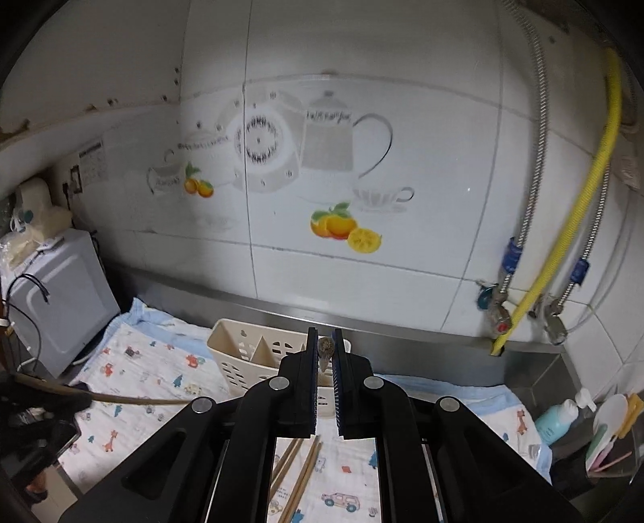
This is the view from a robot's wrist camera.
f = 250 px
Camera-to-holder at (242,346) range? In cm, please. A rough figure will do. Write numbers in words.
thirty-seven centimetres
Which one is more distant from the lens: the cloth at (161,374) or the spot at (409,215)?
the cloth at (161,374)
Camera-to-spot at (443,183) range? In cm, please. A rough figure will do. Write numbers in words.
twenty-six centimetres
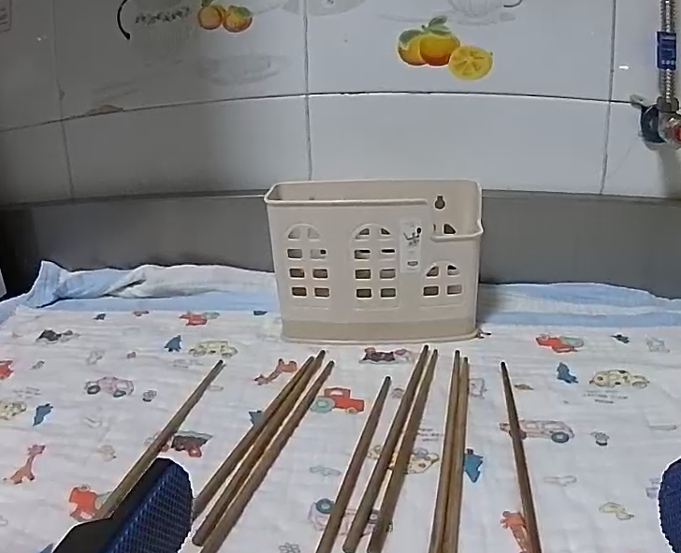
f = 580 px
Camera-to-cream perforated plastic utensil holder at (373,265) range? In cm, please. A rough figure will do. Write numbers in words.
fifty-two centimetres
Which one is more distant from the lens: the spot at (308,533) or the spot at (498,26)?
the spot at (498,26)
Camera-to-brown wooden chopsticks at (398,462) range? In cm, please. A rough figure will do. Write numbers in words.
thirty-nine centimetres
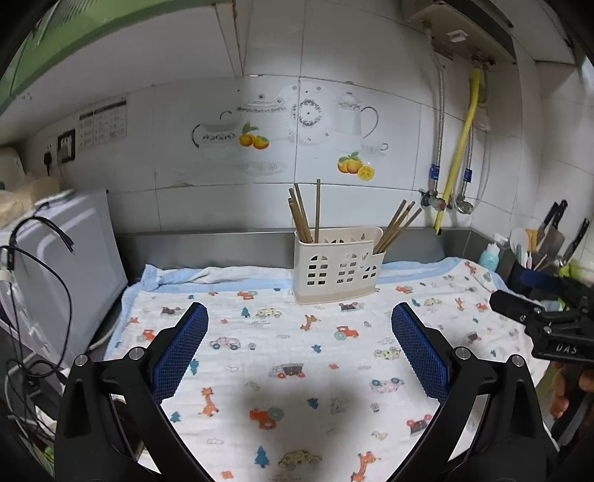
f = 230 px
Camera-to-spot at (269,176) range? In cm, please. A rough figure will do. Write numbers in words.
forty-nine centimetres
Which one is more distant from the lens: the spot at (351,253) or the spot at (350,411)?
the spot at (351,253)
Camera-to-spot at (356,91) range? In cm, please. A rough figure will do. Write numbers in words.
forty-four centimetres
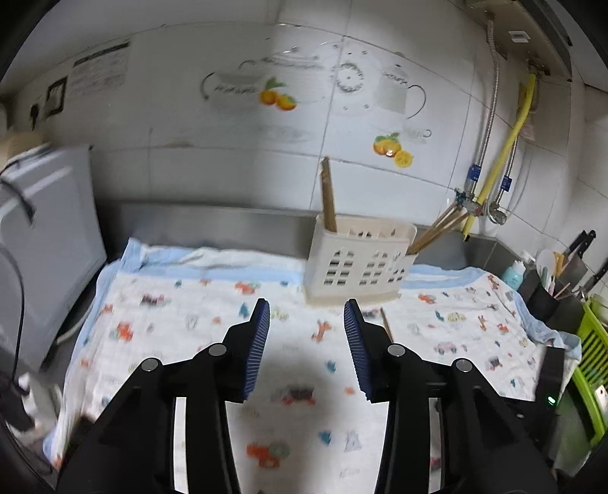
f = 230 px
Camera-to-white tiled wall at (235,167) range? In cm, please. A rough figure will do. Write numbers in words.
forty centimetres
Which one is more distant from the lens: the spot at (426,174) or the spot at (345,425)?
the spot at (426,174)
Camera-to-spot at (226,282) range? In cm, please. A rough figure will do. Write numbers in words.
forty centimetres
